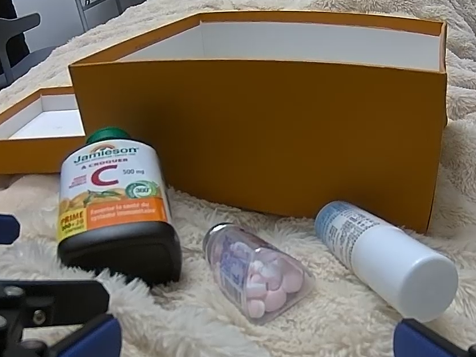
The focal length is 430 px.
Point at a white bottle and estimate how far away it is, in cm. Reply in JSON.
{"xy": [388, 261], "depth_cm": 20.2}
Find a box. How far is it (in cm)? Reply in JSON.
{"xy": [265, 132], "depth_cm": 29.0}
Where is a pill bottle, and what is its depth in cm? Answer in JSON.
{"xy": [257, 272], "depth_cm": 23.0}
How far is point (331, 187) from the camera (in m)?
0.297
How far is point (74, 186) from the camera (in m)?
0.251
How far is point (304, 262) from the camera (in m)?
0.262
